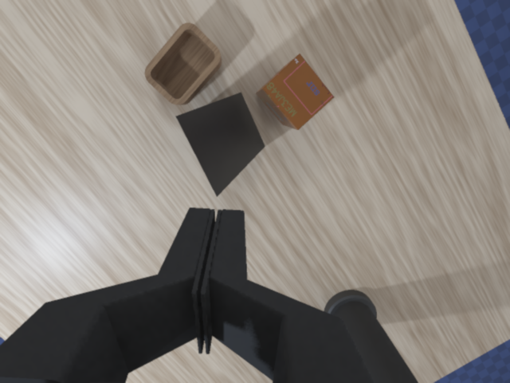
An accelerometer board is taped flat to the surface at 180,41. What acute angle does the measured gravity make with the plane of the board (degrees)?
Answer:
3°
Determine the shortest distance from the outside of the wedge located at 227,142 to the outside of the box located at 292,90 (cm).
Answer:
1.8 cm
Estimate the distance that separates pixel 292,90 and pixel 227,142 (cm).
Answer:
9.4 cm
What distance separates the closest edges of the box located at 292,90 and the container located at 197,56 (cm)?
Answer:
6.1 cm
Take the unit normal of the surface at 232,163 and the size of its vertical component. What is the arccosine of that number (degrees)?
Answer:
68°
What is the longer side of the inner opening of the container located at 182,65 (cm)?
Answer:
7.8 cm
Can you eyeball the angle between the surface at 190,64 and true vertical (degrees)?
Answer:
90°
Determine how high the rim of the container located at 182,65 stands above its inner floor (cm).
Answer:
3.7 cm
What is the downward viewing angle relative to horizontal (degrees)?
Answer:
75°
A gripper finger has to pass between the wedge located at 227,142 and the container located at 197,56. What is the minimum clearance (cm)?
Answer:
1.8 cm
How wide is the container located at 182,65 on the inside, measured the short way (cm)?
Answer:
4.8 cm
